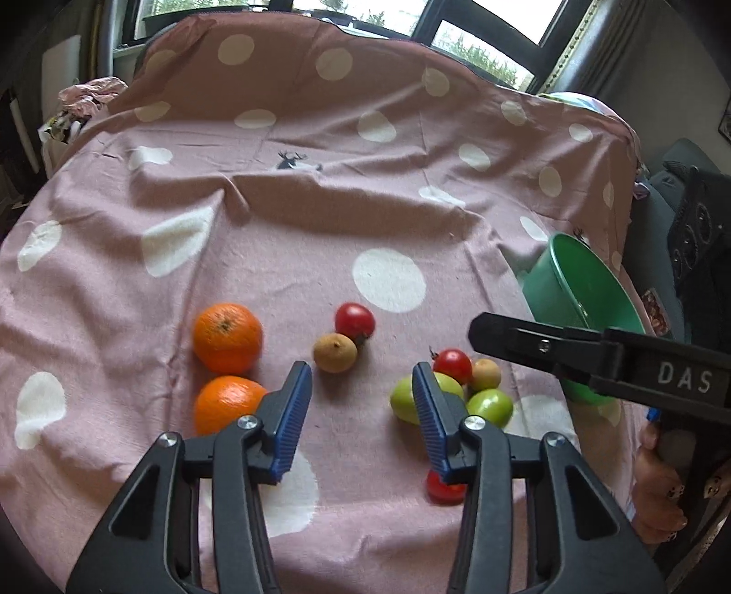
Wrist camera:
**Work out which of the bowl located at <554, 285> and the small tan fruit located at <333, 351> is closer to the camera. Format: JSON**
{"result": "small tan fruit"}

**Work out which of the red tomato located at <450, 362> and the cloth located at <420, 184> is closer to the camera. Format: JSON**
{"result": "red tomato"}

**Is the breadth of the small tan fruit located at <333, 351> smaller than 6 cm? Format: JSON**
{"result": true}

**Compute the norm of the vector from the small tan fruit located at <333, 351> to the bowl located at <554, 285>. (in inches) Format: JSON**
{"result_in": 7.6}

